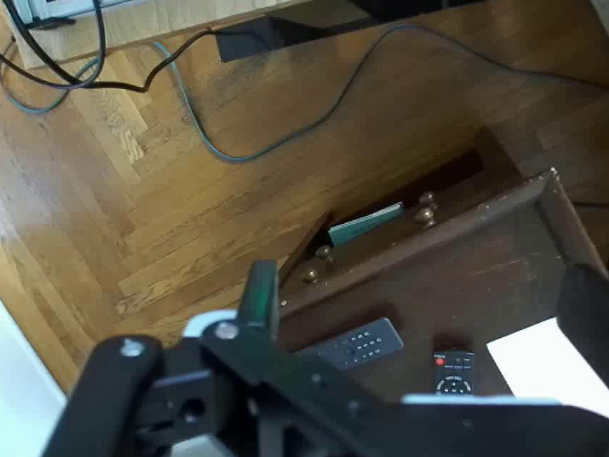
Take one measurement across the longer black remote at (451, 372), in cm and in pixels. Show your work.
Real size ~ 4.3 cm
Edges: (435, 372), (471, 372)
Size in pixels = 471 - 435 = 36 px
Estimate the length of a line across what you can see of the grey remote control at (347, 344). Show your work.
Real size ~ 4.4 cm
Edges: (343, 333), (356, 365)
Size in pixels = sqrt((356 - 343)**2 + (365 - 333)**2) = 35 px
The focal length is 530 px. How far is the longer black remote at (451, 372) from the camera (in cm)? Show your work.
Depth = focal length * real size / size in pixels = 530 * 4.3 / 36 = 63.3 cm
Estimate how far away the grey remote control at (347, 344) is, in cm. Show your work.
Depth = focal length * real size / size in pixels = 530 * 4.4 / 35 = 66.6 cm
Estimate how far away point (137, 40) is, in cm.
60.7
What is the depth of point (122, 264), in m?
1.58
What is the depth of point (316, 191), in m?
1.33
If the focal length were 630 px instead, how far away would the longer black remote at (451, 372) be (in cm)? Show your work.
Depth = focal length * real size / size in pixels = 630 * 4.3 / 36 = 75.2 cm
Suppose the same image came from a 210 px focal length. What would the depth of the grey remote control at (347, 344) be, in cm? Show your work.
Depth = focal length * real size / size in pixels = 210 * 4.4 / 35 = 26.4 cm
